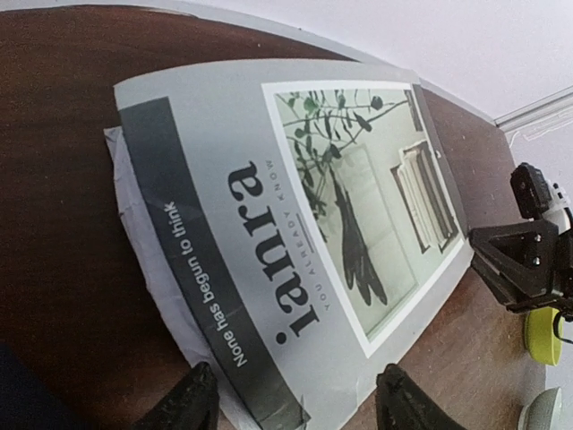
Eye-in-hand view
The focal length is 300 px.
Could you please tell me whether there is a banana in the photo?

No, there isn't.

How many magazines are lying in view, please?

One.

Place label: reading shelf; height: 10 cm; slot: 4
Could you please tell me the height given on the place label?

10 cm

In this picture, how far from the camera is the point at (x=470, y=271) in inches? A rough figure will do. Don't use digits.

Ten inches.

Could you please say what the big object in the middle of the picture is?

A magazine with a grey cover.

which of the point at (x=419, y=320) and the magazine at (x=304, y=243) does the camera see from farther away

The point at (x=419, y=320).

